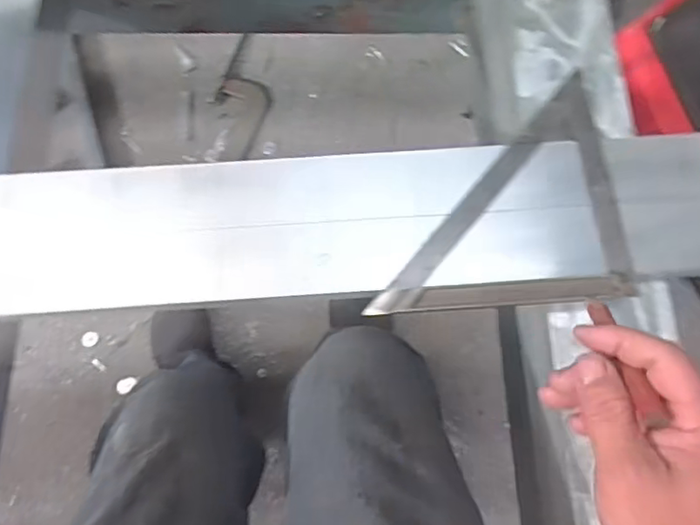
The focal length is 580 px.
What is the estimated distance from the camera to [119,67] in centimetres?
117.5

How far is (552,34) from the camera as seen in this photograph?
57.5 centimetres

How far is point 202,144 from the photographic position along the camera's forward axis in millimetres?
1162

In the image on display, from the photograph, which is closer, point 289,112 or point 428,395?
point 428,395

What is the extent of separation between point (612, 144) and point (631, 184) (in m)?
0.04

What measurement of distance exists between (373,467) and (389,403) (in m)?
0.05

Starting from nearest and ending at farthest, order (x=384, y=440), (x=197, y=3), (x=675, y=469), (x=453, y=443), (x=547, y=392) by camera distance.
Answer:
(x=675, y=469) → (x=547, y=392) → (x=384, y=440) → (x=197, y=3) → (x=453, y=443)

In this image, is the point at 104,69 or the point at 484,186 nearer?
the point at 484,186

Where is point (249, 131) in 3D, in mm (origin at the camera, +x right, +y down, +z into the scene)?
(-207, -267, 1178)

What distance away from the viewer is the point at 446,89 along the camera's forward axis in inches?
48.21

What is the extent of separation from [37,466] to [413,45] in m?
1.08

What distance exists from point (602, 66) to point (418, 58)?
0.74 metres

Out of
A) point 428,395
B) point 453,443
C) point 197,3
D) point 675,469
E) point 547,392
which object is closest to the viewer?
point 675,469

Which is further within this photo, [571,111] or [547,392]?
[571,111]

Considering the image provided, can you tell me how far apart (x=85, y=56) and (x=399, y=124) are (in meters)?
0.67

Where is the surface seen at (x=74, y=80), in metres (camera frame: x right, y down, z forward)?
(-0.580, -0.383, 1.185)

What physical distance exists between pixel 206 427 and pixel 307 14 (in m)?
0.54

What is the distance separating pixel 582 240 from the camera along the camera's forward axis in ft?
1.58

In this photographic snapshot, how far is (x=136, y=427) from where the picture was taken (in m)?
0.43

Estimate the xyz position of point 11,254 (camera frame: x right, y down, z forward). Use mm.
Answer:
(-282, -7, 466)

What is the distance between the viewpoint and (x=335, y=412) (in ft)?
1.42

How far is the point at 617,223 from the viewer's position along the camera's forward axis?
1.587ft

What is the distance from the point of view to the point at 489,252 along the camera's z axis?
1.557 feet
